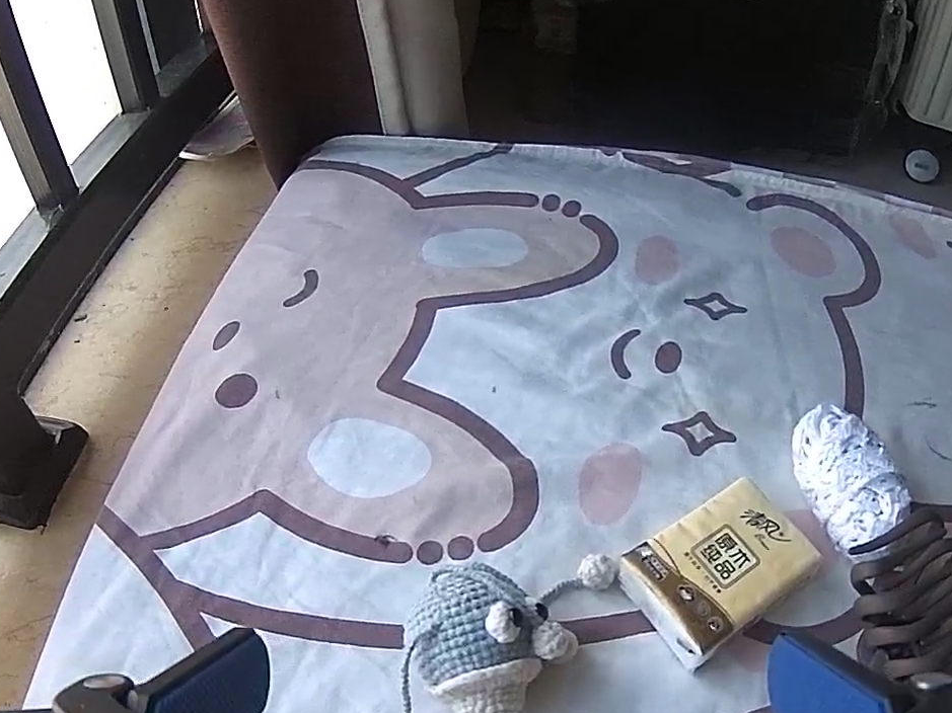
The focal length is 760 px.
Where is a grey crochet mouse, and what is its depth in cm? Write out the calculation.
Pixel: (478, 641)
Endpoints: (412, 612), (531, 680)
Apparent size = sqrt((531 - 412)^2 + (680 - 612)^2) = 137 px
Actual size: about 5.2 cm
Distance from the camera = focal length * actual size / apparent size = 760 * 5.2 / 137 = 28.8 cm
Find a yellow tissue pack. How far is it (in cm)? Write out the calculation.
Pixel: (703, 577)
Endpoints: (679, 520), (758, 617)
Apparent size = sqrt((758 - 679)^2 + (617 - 520)^2) = 125 px
Actual size: about 5.4 cm
Distance from the camera = focal length * actual size / apparent size = 760 * 5.4 / 125 = 32.8 cm
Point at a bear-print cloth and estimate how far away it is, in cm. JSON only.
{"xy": [511, 358], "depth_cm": 41.1}
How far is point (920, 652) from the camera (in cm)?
26.8
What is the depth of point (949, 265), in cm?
47.3
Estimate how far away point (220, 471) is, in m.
0.37
